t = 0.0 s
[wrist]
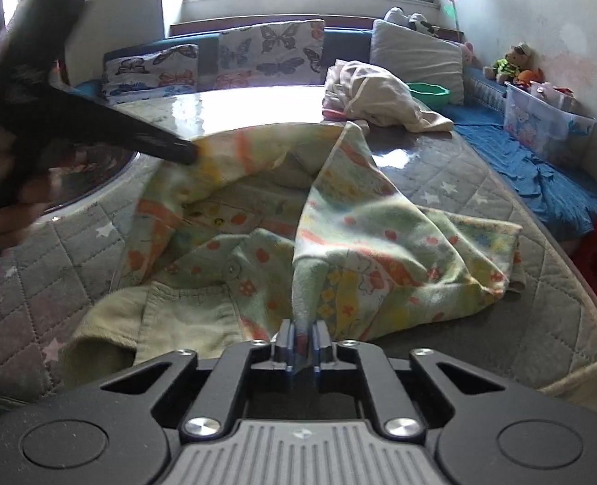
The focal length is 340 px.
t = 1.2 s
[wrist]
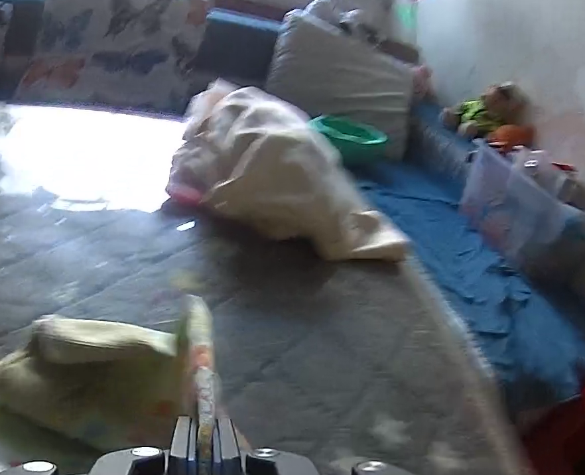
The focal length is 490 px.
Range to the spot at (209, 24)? About 172.7 cm
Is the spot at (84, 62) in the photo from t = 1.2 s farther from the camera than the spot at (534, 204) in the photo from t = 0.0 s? Yes
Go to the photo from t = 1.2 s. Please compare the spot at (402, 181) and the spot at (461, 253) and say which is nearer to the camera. The spot at (461, 253)
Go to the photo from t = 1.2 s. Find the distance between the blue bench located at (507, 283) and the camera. About 119.6 cm
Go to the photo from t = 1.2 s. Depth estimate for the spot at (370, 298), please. About 36.3 cm
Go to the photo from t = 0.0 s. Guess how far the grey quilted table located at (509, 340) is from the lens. About 20.0 cm
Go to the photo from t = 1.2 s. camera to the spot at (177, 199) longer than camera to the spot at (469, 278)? No
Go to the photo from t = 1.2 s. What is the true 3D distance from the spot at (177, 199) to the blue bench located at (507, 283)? About 104.3 cm
